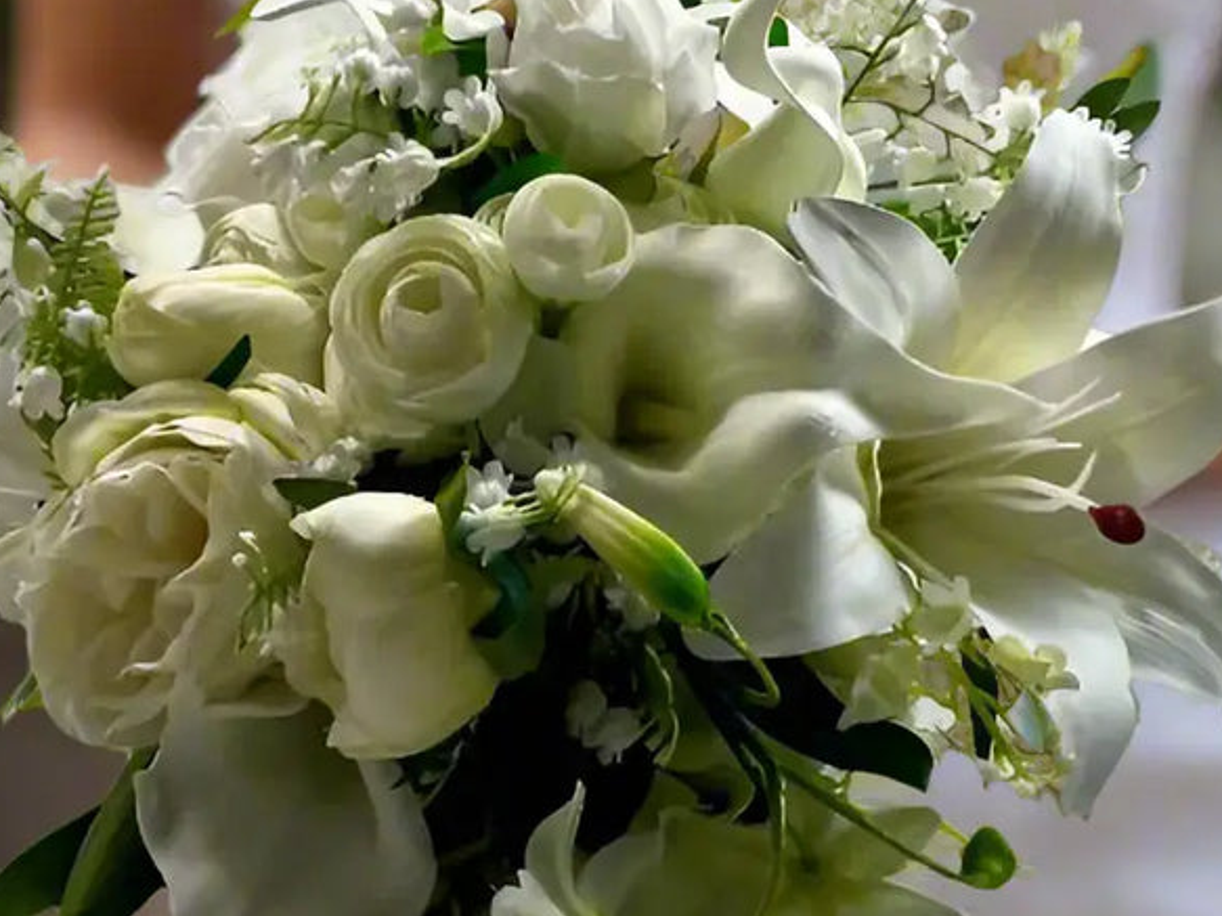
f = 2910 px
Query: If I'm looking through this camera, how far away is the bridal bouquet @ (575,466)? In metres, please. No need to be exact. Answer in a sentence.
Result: Looking through the camera, the bridal bouquet @ (575,466) is about 0.54 m away.
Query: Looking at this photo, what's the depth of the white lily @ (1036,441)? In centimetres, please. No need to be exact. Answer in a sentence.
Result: From where the picture was taken, the white lily @ (1036,441) is about 56 cm away.
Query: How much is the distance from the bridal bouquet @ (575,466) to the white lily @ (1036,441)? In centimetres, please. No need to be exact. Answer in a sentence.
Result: The segment joining the bridal bouquet @ (575,466) and the white lily @ (1036,441) has a length of 9 cm.
